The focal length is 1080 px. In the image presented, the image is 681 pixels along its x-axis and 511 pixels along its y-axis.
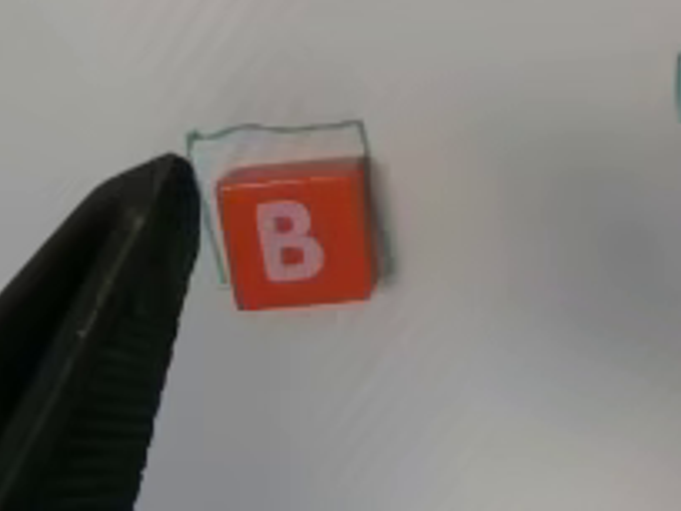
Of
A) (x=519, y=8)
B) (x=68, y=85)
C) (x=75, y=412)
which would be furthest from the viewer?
(x=68, y=85)

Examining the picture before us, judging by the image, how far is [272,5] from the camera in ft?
0.768

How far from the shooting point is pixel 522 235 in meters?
0.241

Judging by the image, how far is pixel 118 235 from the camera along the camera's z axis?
0.364 feet

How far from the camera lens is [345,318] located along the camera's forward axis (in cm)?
25.4

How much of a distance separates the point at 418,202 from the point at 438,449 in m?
0.062

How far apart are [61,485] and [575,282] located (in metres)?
0.168

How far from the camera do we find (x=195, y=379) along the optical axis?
0.265 meters

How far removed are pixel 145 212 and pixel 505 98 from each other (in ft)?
0.437

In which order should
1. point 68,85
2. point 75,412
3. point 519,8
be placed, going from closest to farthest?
1. point 75,412
2. point 519,8
3. point 68,85

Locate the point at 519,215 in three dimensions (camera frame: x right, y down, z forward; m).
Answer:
(0.041, -0.009, 0.239)

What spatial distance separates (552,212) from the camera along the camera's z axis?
9.37 inches

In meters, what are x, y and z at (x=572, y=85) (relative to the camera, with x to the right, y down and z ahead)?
(0.051, -0.037, 0.229)

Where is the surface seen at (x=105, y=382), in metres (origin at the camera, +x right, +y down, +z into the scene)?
(-0.021, 0.011, 0.102)

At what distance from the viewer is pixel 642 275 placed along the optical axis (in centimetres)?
23.9

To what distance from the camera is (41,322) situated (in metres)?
0.102

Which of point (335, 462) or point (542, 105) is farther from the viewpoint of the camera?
point (335, 462)

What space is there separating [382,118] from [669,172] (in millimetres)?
64

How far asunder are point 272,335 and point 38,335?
158 millimetres

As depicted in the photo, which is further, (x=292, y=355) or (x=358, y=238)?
(x=292, y=355)

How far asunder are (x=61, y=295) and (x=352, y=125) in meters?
0.141

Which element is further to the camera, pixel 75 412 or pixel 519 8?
pixel 519 8

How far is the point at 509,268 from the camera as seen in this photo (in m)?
0.244
